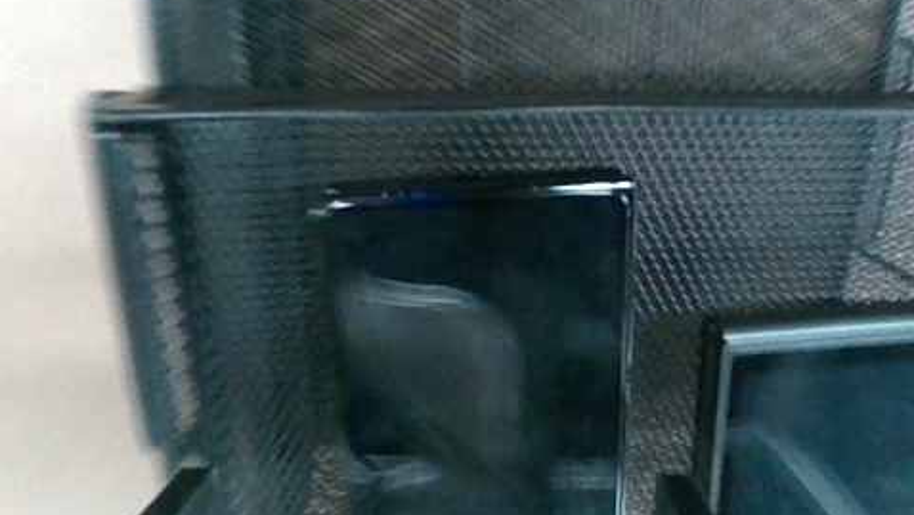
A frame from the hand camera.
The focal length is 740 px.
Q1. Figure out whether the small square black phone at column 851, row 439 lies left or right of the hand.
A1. right

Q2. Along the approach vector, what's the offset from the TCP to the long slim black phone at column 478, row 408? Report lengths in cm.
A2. 3.0

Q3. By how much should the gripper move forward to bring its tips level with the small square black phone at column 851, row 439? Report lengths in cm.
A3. 3.6

